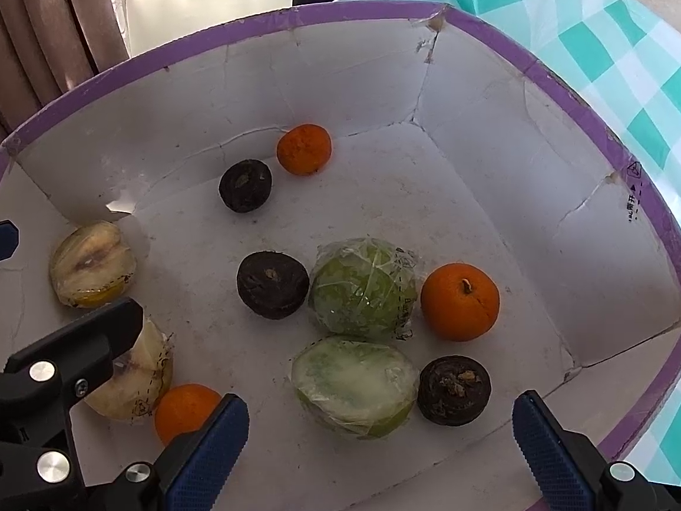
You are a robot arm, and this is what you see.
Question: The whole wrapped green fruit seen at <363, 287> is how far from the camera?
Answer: About 18.2 cm from the camera.

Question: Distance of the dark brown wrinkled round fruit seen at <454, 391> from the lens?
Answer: That's 18.4 cm.

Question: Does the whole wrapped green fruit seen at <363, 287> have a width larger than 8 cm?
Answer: Nope.

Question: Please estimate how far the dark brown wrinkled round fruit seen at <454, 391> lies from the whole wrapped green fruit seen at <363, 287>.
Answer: Estimated: 7.2 cm.

